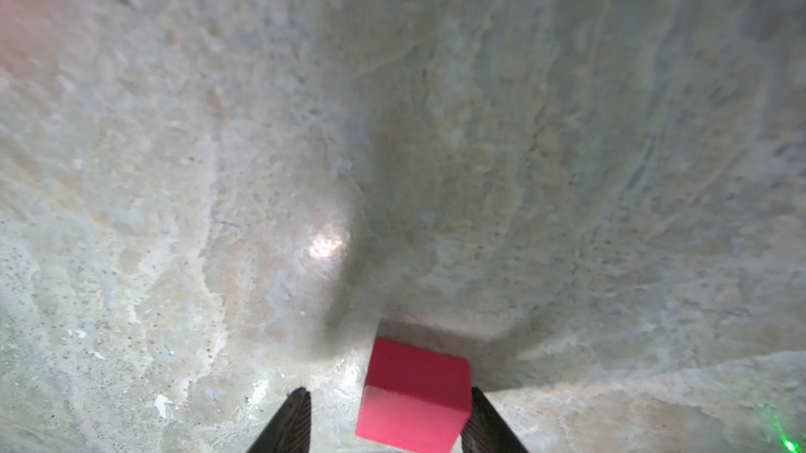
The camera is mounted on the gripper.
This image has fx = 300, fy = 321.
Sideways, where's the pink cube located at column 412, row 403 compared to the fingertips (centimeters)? Just about 0.7 centimeters to the right.
